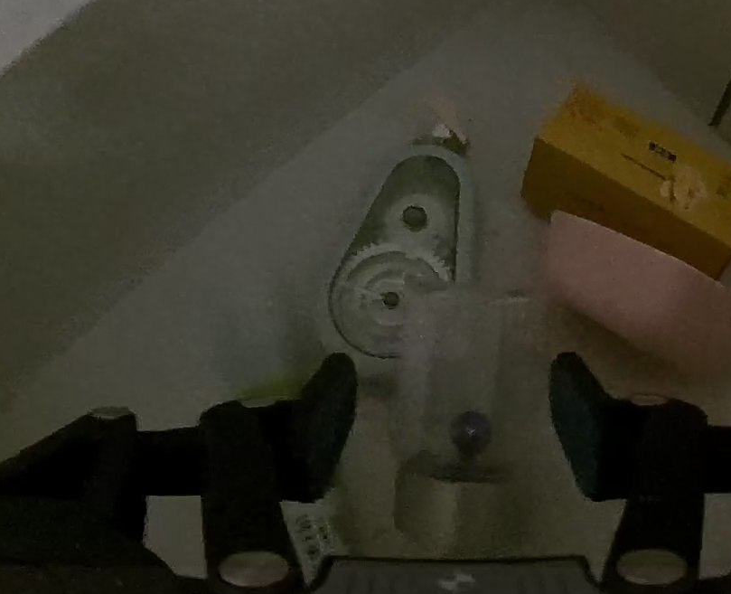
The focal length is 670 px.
**Question:** Estimate how far from the lens the yellow box at [641, 188] is. Answer in cm. Just the number.
**Answer:** 17.8

**Question:** How far do you reckon point [54, 62] is from point [123, 269]? Answer in cm. Just the number.
**Answer:** 8.9

**Question:** Roughly how far is the yellow box at [641, 188] from point [53, 157] in the actual scene? Answer in cm. Just the number.
**Answer:** 16.4

**Question:** From where this photo was taken, how far away is point [315, 144]? Answer in cm. Just the number.
**Answer:** 24.2

**Question:** Where along the depth axis is point [123, 269], counting from the camera? Answer in cm. Just the number.
**Answer:** 22.4

**Question:** Of point [526, 532] and point [361, 104], which sits deeper in the scene?
**Answer:** point [361, 104]

**Question:** Could you estimate how far point [242, 543] is from the camera? Answer in cm. Just the number.
**Answer:** 7.1

